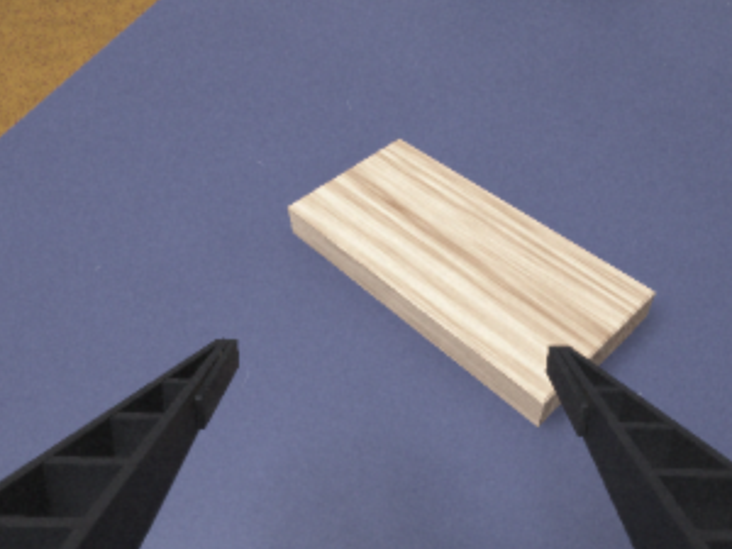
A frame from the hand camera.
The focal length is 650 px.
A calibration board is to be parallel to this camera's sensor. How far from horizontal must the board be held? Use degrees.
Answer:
roughly 42°
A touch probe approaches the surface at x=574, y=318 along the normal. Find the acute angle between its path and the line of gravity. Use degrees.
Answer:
roughly 0°
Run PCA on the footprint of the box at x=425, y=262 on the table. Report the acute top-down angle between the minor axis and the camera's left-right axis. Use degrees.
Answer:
roughly 38°
